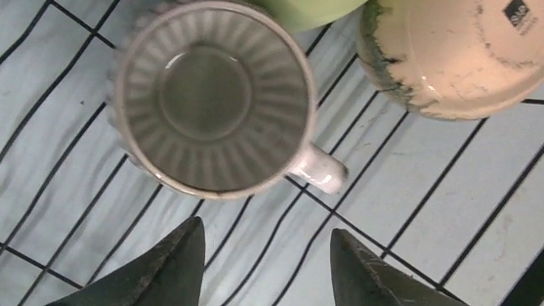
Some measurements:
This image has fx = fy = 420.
**Is the dish rack @ [7, 206] leftward or rightward of the gripper?
A: right
B: left**
B

**Looking down the gripper's axis, how far ahead of the tips is the dish rack @ [7, 206]?
A: 152 millimetres
B: 77 millimetres
C: 592 millimetres
D: 300 millimetres**
B

